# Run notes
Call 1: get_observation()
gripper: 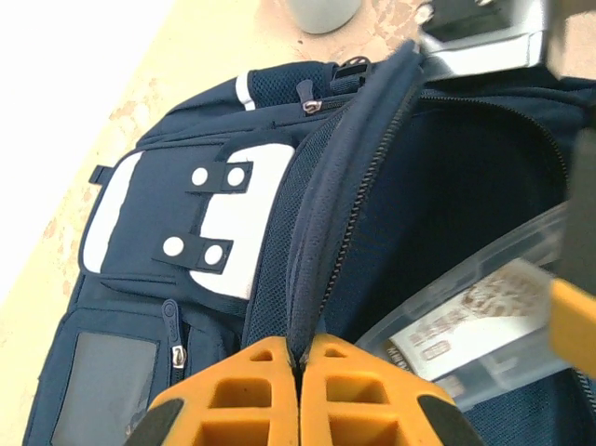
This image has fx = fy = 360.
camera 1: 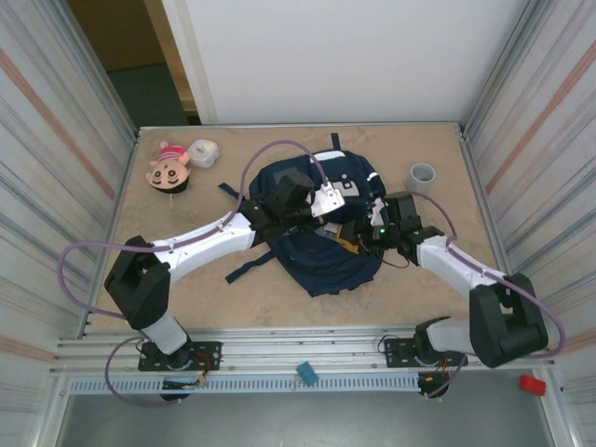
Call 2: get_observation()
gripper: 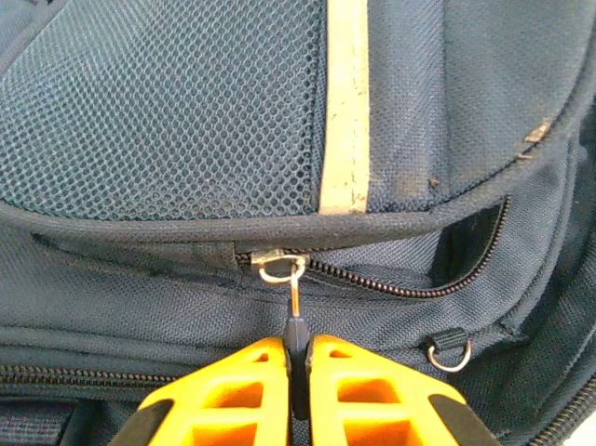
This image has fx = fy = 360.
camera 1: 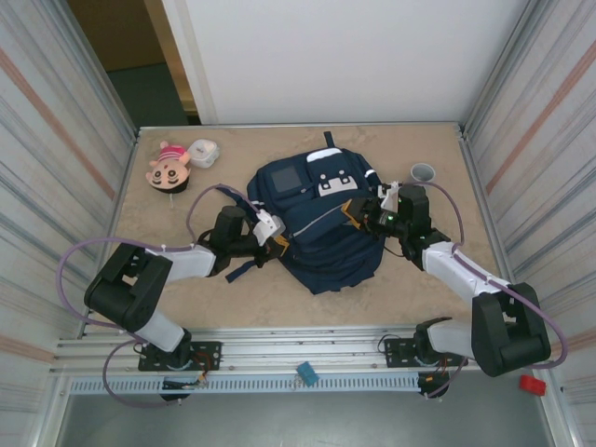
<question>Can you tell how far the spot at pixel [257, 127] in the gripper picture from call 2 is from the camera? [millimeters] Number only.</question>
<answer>88</answer>
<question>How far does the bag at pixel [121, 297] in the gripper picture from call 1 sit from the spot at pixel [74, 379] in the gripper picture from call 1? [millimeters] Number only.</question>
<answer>68</answer>
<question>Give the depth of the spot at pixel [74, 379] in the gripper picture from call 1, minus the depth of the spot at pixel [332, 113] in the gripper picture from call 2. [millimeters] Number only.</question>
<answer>178</answer>
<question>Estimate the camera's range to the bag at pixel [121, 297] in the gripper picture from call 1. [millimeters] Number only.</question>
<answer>270</answer>
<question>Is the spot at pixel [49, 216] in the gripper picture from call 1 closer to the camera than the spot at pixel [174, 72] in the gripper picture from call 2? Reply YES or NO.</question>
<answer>NO.</answer>
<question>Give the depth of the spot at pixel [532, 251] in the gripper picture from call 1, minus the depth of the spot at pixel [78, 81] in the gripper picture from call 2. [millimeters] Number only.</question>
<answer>24</answer>
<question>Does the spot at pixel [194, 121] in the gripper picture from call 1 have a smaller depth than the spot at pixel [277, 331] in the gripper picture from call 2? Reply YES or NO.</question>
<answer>NO.</answer>
